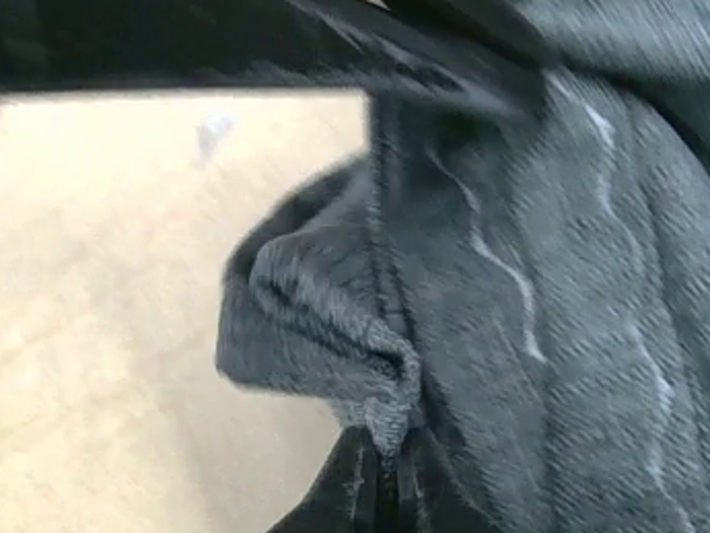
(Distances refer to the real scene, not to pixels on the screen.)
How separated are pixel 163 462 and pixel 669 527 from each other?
0.134 meters

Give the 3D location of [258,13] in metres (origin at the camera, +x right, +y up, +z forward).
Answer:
(-0.011, 0.028, 0.103)

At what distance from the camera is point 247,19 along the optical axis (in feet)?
0.336

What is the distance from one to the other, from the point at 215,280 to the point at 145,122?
0.069 m

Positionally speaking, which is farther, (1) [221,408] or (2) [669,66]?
(1) [221,408]

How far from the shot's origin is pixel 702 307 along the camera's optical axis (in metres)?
0.127

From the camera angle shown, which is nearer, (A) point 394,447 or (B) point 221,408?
(A) point 394,447

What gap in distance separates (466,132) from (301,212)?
0.114ft

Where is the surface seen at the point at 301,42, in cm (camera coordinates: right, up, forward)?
(-0.6, 2.6, 10.9)

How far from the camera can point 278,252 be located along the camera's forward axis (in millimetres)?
159

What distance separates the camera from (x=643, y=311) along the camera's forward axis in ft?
0.440

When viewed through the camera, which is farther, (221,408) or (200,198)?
(200,198)

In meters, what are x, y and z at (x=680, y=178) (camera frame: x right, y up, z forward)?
(0.050, 0.014, 0.138)

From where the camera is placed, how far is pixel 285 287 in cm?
15.6

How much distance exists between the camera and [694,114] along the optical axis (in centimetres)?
14.2

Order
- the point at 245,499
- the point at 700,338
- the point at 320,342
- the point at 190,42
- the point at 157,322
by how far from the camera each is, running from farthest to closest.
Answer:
the point at 157,322 > the point at 245,499 > the point at 320,342 > the point at 700,338 > the point at 190,42

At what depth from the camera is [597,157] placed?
0.147 meters

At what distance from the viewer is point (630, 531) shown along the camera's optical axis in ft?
0.410

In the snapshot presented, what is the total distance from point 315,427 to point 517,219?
2.66 inches

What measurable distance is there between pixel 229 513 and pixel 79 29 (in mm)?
137

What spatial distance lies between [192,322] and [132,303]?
0.091 feet

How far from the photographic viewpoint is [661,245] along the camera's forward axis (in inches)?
5.36

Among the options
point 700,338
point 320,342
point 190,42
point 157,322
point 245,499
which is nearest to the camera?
point 190,42
